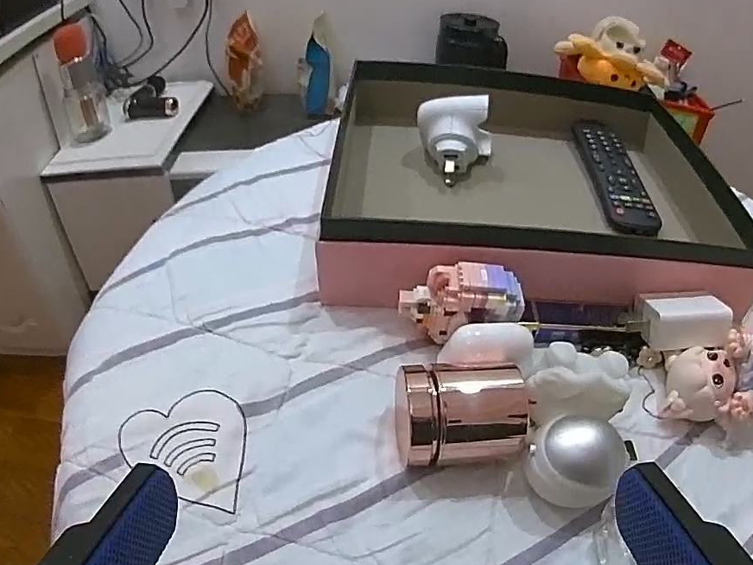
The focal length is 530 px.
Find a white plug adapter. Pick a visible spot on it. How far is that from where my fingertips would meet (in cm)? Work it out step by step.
Where the fingertips would meet: pixel (390, 453), depth ≈ 13.1 cm
White plug adapter: pixel (455, 130), depth ≈ 37.4 cm
Forward = object depth - fingertip depth = 37.4 - 13.1 = 24.3 cm
Right of the fingertips ≈ 4.7 cm
Down from the fingertips ≈ -17.0 cm
Distance = √(forward² + right² + down²) = √(24.3² + 4.7² + (-17.0)²) = 30.0 cm
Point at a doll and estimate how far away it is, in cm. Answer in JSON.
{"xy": [725, 381], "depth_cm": 24.0}
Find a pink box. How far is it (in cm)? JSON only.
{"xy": [534, 269], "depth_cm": 28.3}
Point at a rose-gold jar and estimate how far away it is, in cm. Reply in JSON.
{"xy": [465, 415], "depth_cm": 21.9}
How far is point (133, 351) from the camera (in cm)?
27.0
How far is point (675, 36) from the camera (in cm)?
107.2
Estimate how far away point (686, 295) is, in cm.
28.7
